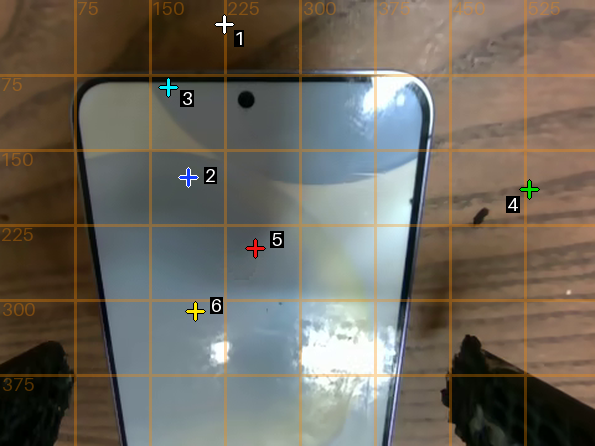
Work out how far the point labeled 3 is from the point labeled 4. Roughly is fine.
about 0.08 metres
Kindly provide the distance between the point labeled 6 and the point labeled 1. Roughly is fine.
about 0.07 metres
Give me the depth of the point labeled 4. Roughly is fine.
about 0.10 metres
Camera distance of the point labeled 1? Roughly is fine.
about 0.08 metres
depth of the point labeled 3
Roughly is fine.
about 0.08 metres
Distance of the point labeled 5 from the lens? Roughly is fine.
about 0.09 metres
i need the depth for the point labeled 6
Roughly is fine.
about 0.10 metres
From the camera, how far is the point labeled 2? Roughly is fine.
about 0.09 metres
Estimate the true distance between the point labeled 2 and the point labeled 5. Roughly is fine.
about 0.02 metres
